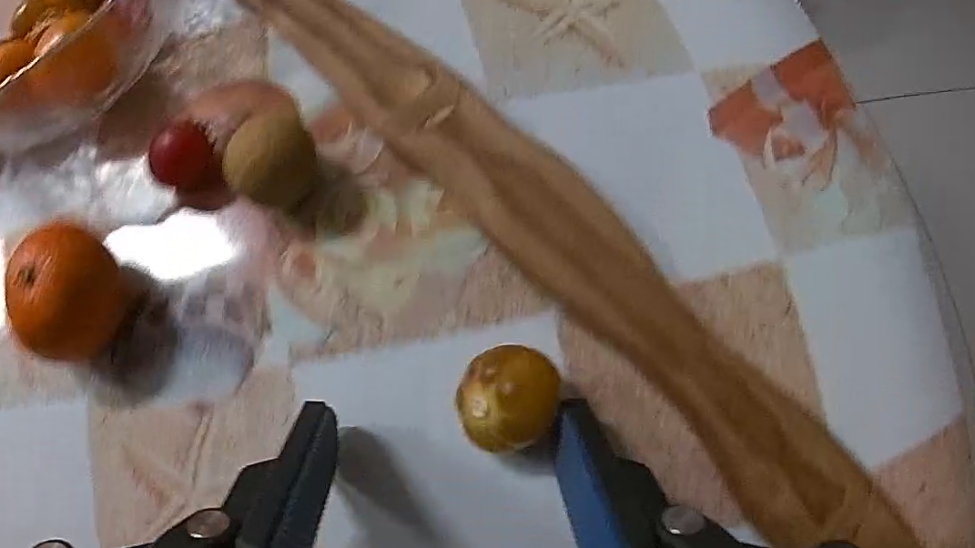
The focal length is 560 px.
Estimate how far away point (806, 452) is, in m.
0.107
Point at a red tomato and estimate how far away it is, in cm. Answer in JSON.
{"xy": [181, 153], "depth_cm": 14.3}
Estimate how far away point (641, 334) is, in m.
0.120
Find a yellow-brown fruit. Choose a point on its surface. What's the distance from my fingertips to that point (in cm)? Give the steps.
Where the fingertips would meet: pixel (447, 429), depth ≈ 12.9 cm
Yellow-brown fruit: pixel (509, 399), depth ≈ 11.1 cm
Forward = object depth - fingertip depth = 11.1 - 12.9 = -1.8 cm
Right of the fingertips ≈ 1.2 cm
Down from the fingertips ≈ -1.1 cm
Straight-line distance = sqrt(forward^2 + right^2 + down^2) = sqrt((-1.8)^2 + 1.2^2 + (-1.1)^2) = 2.4 cm
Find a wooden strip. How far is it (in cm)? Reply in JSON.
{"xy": [548, 219], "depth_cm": 13.1}
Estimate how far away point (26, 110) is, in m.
0.133
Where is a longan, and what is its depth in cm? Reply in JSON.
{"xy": [270, 157], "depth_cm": 13.1}
